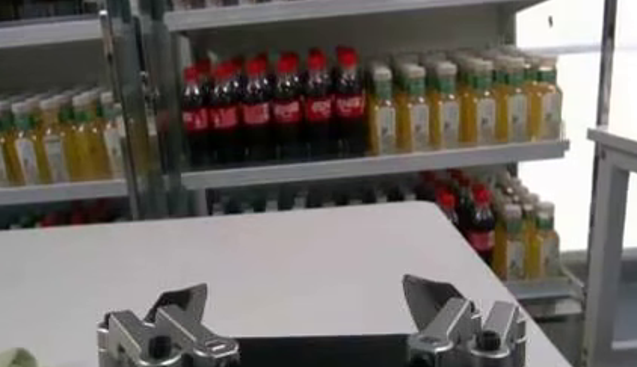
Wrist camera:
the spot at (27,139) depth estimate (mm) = 1121
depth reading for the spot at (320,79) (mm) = 1113
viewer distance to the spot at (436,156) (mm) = 1123
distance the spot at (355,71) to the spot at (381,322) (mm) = 820
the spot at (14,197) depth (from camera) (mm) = 1125
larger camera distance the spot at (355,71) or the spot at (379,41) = spot at (379,41)
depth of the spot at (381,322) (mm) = 385
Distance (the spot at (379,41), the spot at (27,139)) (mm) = 941
